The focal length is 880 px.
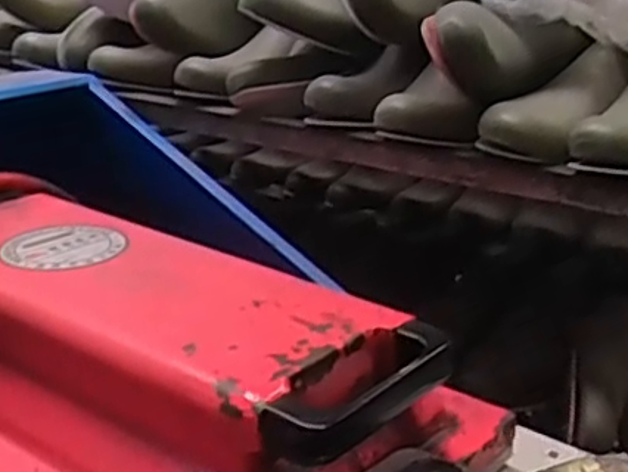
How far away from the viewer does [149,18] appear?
934 millimetres

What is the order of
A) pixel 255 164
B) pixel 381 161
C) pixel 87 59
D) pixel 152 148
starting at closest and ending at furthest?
pixel 381 161 < pixel 152 148 < pixel 87 59 < pixel 255 164

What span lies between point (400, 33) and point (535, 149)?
0.579 feet

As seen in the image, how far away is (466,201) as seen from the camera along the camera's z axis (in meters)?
1.16

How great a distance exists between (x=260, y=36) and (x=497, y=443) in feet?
1.81

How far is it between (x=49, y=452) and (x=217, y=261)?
0.19 meters

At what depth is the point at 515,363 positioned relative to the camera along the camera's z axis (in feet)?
2.87

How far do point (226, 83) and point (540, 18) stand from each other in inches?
12.15

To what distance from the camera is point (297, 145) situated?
863 millimetres

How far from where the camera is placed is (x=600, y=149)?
65.2 cm

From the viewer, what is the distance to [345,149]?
2.706 feet

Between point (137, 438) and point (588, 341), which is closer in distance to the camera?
point (137, 438)

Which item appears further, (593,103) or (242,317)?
(593,103)

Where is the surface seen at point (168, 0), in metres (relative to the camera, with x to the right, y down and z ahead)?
(-0.152, -0.246, 0.925)

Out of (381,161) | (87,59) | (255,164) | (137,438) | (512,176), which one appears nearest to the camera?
(137,438)

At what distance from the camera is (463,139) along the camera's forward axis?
0.74 metres

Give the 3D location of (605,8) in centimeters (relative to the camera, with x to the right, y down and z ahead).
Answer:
(24.8, -19.4, 73.5)

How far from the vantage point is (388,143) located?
789 millimetres

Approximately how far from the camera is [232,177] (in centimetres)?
135.1

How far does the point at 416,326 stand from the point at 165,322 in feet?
0.55

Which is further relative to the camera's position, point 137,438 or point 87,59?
point 87,59

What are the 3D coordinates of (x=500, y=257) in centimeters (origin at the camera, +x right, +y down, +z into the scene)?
(23.6, 2.7, 110.9)

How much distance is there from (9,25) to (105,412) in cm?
68.9
